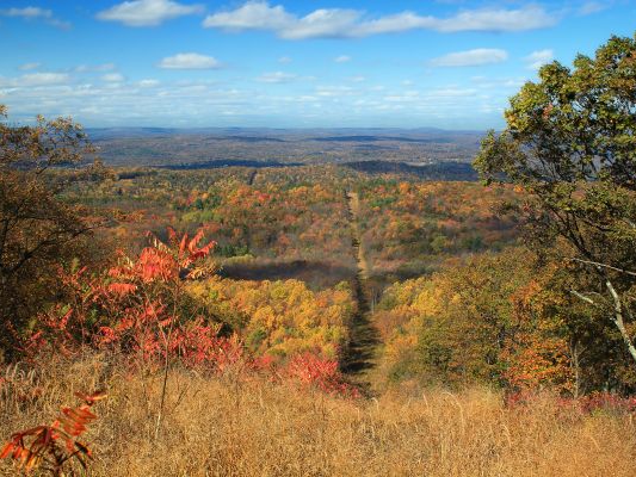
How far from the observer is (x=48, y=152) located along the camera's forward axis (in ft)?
43.9

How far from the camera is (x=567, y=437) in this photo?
4888mm

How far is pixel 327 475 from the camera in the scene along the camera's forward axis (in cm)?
375

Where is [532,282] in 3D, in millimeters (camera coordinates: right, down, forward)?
(6983, 1417, 16523)

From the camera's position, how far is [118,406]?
478cm

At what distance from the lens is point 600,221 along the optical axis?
9.99m

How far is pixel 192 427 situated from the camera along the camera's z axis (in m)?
3.88

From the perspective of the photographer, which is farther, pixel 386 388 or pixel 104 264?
pixel 386 388

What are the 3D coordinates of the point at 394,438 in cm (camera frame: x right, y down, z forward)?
(82, 215, 546)

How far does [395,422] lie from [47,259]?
1067cm

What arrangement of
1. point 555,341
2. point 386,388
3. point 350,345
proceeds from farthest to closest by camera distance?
point 350,345, point 386,388, point 555,341

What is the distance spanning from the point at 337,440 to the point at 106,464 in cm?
179

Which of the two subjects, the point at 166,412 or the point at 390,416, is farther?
the point at 390,416

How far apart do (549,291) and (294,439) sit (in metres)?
9.44

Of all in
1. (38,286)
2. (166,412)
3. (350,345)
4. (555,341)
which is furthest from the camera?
(350,345)

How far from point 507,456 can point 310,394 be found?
3.15 meters

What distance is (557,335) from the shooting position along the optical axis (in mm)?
19051

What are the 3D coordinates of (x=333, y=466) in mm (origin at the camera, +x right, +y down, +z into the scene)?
(117, 1722, 3832)

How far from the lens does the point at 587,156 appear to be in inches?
369

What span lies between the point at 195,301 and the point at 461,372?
574 inches

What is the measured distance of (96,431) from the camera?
3.83m

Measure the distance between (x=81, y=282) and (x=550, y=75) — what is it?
10.6m

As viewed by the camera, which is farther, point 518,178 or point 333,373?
point 333,373
